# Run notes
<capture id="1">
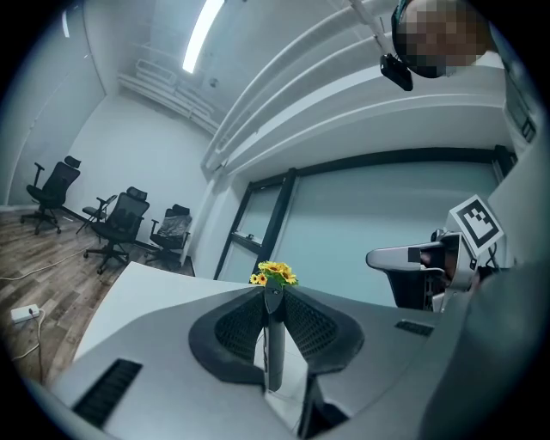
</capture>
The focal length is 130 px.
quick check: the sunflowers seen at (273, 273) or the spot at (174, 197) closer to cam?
the sunflowers seen at (273, 273)

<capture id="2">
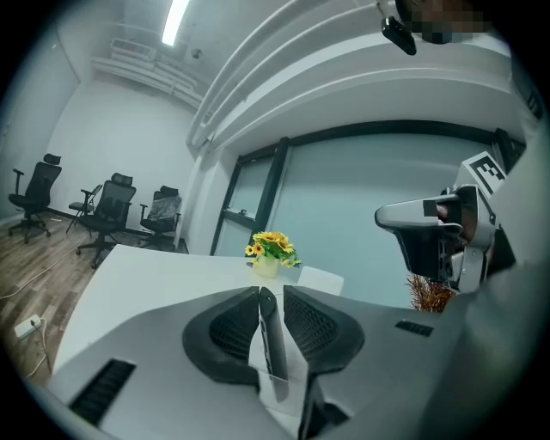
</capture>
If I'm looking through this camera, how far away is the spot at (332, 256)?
0.76m

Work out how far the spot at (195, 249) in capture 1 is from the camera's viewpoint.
2.24m

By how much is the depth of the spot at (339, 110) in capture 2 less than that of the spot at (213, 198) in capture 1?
1.84m

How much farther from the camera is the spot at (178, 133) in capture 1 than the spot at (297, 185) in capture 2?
0.94m

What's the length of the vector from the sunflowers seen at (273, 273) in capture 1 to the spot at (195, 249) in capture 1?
2.33m

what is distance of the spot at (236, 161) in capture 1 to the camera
1.88m

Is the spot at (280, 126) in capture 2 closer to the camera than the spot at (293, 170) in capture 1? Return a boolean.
true

